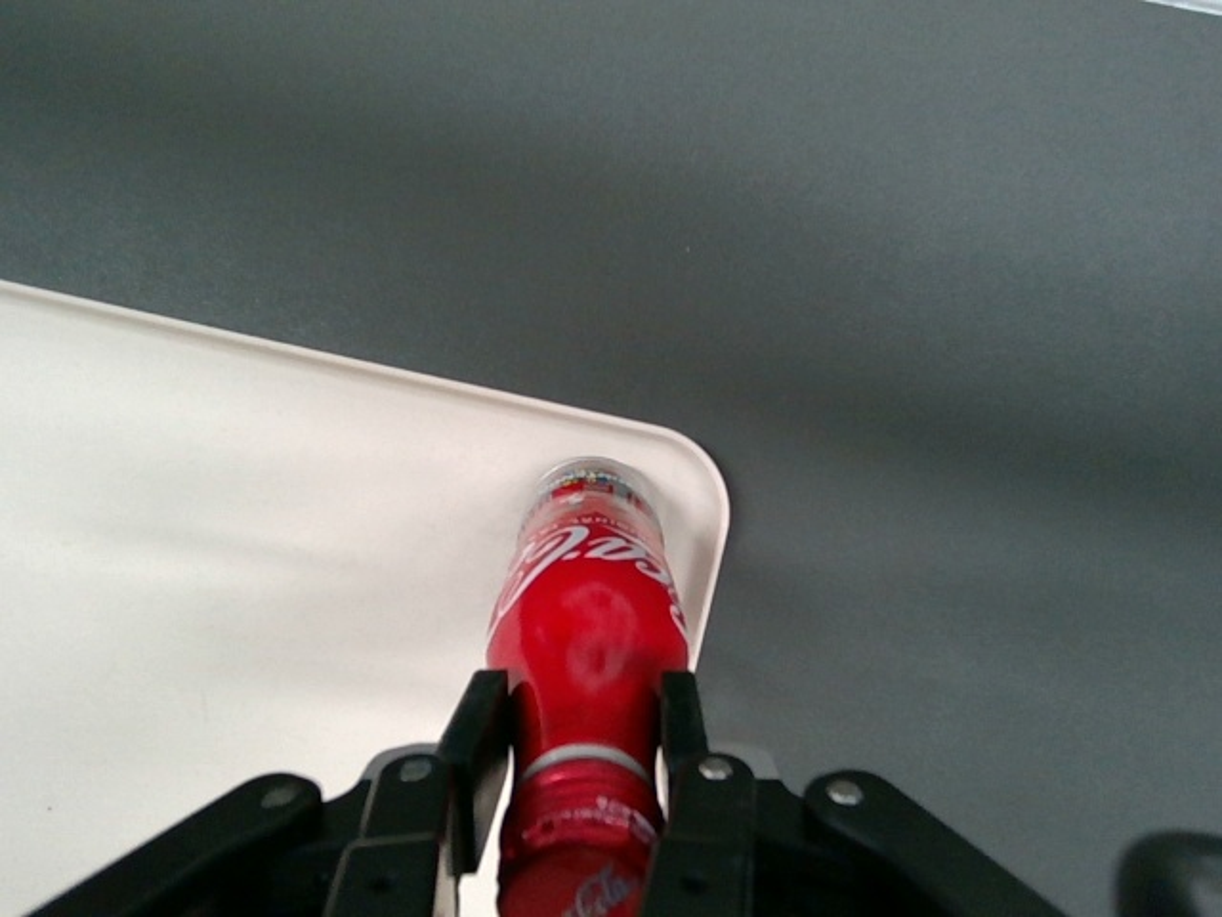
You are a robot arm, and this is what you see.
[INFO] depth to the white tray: 28 centimetres
